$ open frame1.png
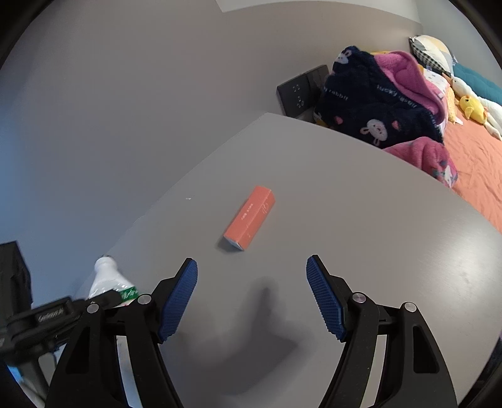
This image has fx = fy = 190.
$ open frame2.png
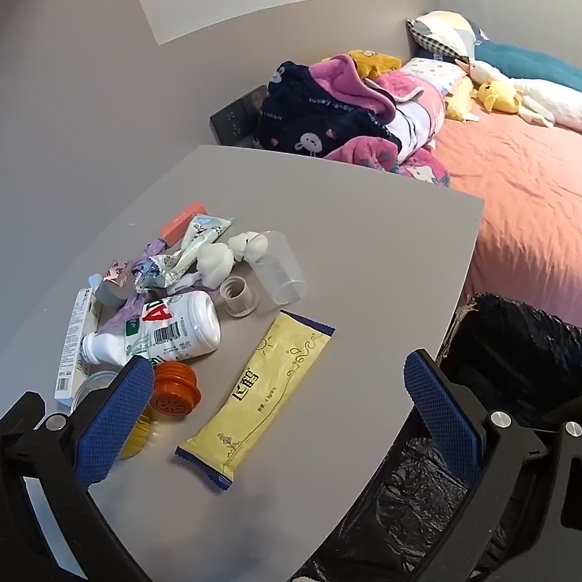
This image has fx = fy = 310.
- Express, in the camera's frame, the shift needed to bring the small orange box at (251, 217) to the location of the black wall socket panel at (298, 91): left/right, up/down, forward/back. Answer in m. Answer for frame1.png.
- Right: 0.099 m, then up: 0.258 m, then forward: 0.157 m
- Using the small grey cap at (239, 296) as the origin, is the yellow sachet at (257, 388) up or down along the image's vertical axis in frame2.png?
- Down
